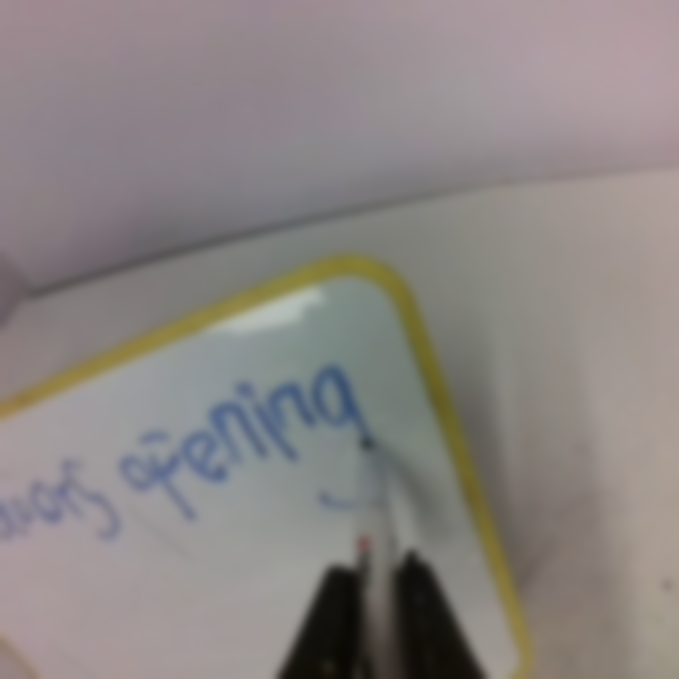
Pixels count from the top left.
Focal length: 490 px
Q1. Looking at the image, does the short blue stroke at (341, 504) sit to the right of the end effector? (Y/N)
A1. N

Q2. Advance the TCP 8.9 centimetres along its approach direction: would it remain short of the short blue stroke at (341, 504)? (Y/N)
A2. N

